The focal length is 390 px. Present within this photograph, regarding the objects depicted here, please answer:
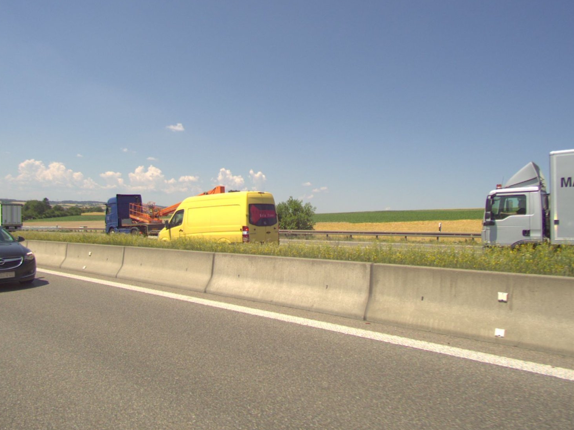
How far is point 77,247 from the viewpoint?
459 inches

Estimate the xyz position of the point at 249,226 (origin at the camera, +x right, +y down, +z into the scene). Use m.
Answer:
(-1.29, 0.39, 13.40)

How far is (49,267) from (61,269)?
0.97 metres

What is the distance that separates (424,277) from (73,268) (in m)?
10.2

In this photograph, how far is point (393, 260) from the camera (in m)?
7.04

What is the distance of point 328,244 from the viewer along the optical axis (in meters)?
8.77

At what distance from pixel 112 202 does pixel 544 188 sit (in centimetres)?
3168

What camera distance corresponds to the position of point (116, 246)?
10.7 metres

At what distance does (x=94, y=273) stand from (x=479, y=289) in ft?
31.3

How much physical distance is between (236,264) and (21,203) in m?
56.4

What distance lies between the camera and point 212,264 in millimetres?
8009

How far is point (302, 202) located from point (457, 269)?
30.2 ft

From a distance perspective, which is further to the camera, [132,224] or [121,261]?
[132,224]

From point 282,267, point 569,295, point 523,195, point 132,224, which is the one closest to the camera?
point 569,295

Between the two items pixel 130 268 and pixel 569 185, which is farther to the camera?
pixel 569 185

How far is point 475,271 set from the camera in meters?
5.11

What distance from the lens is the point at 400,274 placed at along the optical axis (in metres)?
5.62

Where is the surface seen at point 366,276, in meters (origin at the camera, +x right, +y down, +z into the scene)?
(1.18, 0.90, 5.97)

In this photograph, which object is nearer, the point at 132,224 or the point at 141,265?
the point at 141,265

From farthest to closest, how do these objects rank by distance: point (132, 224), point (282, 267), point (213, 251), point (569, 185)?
1. point (132, 224)
2. point (569, 185)
3. point (213, 251)
4. point (282, 267)

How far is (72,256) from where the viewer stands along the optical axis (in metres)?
11.8

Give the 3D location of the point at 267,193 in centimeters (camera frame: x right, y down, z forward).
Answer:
(-67, -70, 1313)

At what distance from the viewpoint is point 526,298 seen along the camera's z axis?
4.73m
